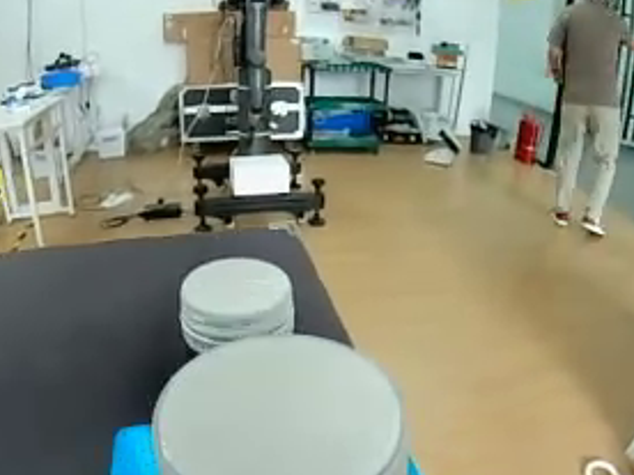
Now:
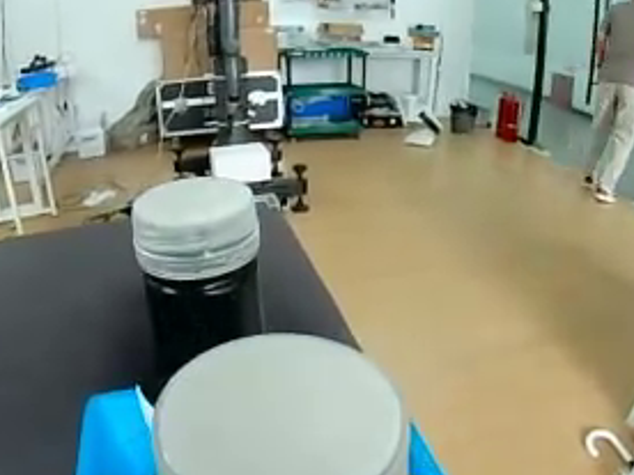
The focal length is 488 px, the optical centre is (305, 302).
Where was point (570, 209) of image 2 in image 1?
[585, 236]
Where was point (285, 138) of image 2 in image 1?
[305, 150]
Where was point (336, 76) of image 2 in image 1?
[359, 91]
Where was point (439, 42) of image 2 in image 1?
[463, 61]
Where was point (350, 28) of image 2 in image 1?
[375, 43]
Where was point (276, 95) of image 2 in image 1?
[298, 106]
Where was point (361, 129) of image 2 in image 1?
[381, 145]
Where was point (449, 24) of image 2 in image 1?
[473, 43]
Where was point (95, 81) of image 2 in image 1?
[118, 82]
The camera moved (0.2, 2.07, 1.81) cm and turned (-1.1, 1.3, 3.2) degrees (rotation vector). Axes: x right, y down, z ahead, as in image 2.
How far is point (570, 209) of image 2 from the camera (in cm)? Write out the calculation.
Same point in image 1: (585, 236)
Lens distortion: too large to triangulate
Estimated depth ≈ 259.3 cm
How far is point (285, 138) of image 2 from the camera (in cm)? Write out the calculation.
Same point in image 1: (305, 150)
Lens distortion: too large to triangulate
Estimated depth ≈ 364.8 cm
